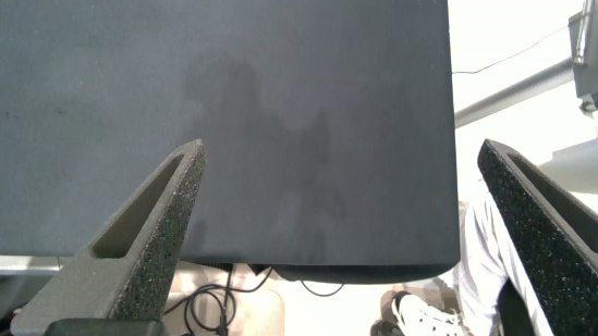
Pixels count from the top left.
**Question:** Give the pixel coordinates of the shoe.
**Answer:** (425, 322)

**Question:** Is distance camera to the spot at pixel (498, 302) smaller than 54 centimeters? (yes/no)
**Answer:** no

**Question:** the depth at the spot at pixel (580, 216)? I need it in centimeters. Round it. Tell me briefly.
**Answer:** Close to 9 centimeters.

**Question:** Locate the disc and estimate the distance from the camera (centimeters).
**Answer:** I can't spot any disc.

